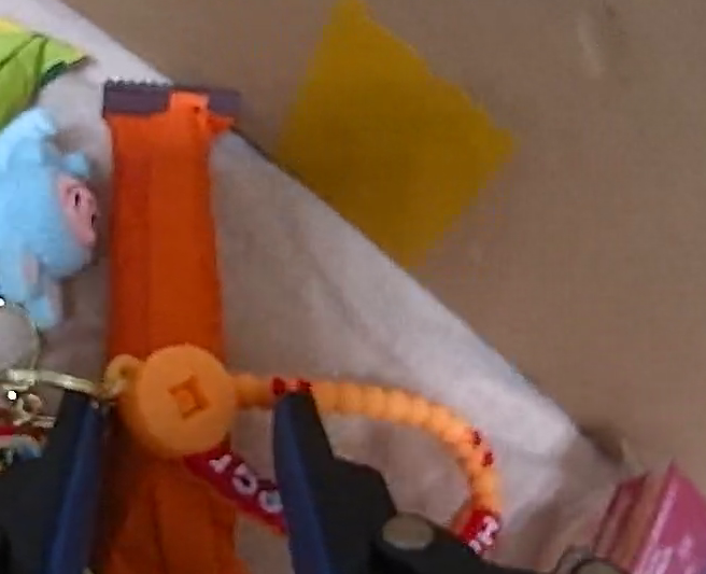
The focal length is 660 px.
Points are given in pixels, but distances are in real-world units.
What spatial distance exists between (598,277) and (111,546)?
12.1 cm

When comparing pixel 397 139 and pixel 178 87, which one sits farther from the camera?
pixel 178 87

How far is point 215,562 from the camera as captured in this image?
0.386 feet

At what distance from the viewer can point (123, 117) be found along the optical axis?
0.168 metres

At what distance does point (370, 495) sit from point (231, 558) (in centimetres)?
4.7

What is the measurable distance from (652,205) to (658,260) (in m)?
0.014

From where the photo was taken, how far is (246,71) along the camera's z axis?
0.171 metres

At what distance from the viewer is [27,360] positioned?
0.138 metres

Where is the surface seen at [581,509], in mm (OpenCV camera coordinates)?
(66, 61, 168)

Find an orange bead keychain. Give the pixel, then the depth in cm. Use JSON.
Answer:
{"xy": [401, 408], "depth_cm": 15.0}

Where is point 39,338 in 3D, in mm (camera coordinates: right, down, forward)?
(-73, 13, 141)

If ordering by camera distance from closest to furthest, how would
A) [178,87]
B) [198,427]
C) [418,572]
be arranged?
[418,572] < [198,427] < [178,87]

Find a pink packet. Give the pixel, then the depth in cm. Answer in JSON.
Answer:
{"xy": [671, 554], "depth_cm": 13.7}

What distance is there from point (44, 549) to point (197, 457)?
0.057 m

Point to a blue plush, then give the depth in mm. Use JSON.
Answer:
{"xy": [41, 214], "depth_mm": 136}

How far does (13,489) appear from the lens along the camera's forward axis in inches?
3.05

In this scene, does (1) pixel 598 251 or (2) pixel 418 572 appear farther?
(1) pixel 598 251

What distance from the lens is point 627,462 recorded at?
0.181 meters

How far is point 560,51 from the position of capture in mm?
120

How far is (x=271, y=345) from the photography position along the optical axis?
0.167 m

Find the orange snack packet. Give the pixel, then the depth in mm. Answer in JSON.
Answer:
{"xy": [165, 241], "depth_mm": 146}
